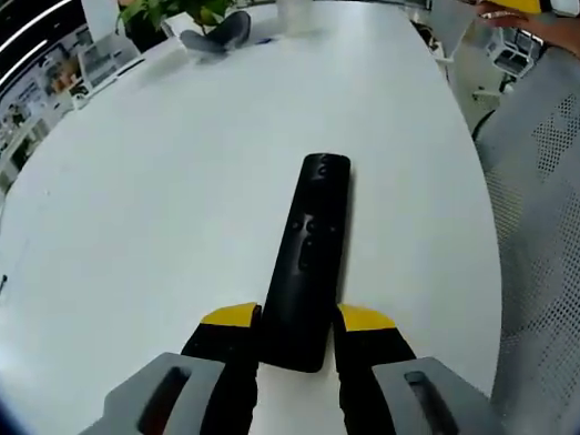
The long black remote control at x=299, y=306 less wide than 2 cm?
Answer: no
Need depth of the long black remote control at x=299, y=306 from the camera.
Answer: 105 mm
